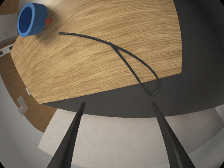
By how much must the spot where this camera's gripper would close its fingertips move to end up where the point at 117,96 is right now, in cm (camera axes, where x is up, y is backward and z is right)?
(-1.2, -14.9, 0.7)

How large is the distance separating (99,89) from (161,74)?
18.4cm

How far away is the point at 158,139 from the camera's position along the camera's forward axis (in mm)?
363

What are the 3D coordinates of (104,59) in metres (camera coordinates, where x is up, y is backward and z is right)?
(0.058, -0.197, -0.017)

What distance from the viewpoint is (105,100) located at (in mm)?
271

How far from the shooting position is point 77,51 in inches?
7.38

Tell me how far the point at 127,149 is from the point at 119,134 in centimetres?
9.8

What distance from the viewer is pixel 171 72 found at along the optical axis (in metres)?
0.200

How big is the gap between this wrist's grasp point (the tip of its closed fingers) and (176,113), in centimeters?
37.1

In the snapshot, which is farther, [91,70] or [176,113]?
[176,113]

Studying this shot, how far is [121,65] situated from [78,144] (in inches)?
16.90

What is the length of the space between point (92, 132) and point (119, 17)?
507 mm

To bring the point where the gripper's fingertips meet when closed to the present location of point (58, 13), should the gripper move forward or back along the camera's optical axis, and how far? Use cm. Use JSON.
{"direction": "forward", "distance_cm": 1.8}

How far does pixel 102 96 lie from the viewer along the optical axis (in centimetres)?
26.2

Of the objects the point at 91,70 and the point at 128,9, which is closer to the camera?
the point at 128,9

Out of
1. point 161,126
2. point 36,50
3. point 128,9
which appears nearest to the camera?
point 161,126

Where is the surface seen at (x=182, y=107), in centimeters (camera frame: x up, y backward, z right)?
(-10.7, -28.2, 32.6)

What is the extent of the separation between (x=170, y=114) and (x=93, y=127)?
0.413 m

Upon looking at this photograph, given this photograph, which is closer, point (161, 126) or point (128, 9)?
point (161, 126)

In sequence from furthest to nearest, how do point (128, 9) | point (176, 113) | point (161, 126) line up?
1. point (176, 113)
2. point (128, 9)
3. point (161, 126)

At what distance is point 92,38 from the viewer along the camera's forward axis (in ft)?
0.540

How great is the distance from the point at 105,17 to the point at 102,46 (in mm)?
68

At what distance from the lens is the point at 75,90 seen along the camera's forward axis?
254mm

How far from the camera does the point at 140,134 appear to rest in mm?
403

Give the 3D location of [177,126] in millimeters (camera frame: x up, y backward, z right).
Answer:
(-297, -418, 460)

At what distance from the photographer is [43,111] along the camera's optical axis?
5.765 ft

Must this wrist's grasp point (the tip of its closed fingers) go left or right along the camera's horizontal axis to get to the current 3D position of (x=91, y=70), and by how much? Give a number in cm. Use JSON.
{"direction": "left", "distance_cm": 6.3}
